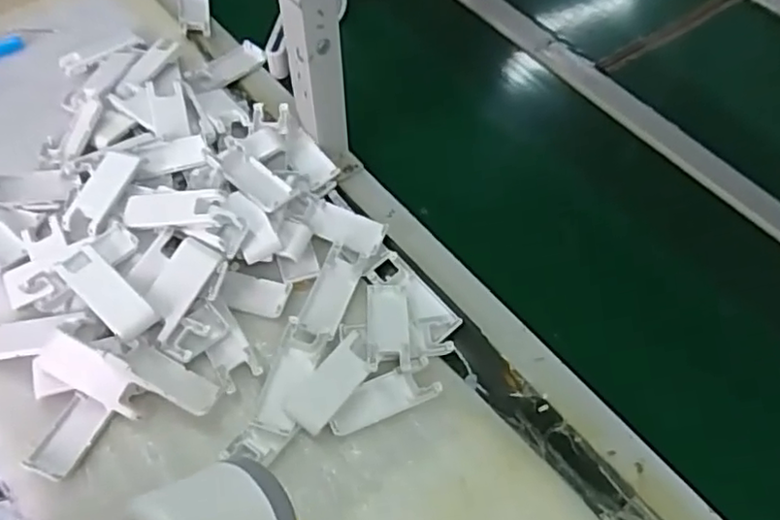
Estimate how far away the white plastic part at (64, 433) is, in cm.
53.0
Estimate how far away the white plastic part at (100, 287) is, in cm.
55.7
